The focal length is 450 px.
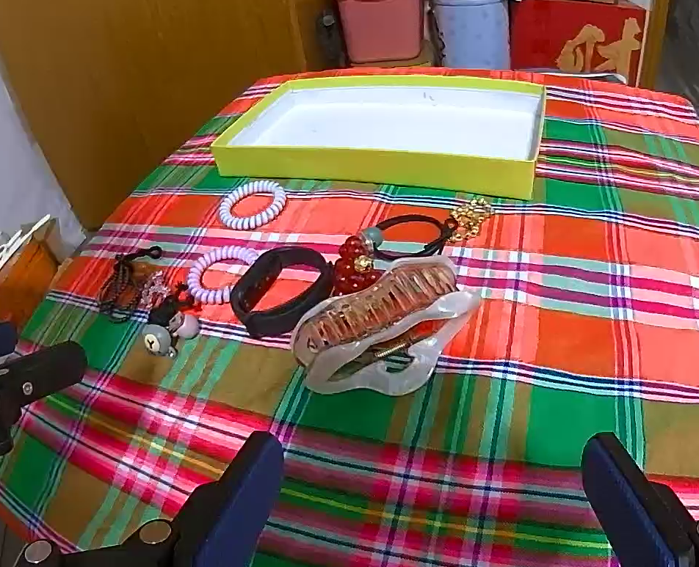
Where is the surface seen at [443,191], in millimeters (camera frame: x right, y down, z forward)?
(68, -69, 326)

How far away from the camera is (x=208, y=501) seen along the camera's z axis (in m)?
0.08

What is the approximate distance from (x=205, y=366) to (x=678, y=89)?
6.545ft

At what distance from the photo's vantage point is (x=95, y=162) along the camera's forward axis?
1052 millimetres

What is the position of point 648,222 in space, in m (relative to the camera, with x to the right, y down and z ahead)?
(0.208, -0.048, 0.267)

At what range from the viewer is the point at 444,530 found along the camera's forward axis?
166 mm

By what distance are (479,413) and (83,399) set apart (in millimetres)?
245

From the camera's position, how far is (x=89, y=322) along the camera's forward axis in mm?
308

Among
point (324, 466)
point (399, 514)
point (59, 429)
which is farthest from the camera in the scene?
point (59, 429)

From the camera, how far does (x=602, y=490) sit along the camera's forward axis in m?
0.08

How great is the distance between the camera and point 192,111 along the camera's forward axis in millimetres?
934

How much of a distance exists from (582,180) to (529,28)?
95.7 centimetres

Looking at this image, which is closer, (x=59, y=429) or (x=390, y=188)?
(x=59, y=429)

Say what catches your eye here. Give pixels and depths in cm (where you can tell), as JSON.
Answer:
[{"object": "shallow yellow tray", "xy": [374, 171], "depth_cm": 33.8}, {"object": "black strap bracelet", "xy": [278, 287]}, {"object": "table", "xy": [616, 284], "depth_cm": 23.8}]

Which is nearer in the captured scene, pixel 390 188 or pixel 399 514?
pixel 399 514

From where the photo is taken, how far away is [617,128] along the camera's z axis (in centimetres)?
36.3

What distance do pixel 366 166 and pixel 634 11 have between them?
1.16 metres

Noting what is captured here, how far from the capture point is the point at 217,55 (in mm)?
831
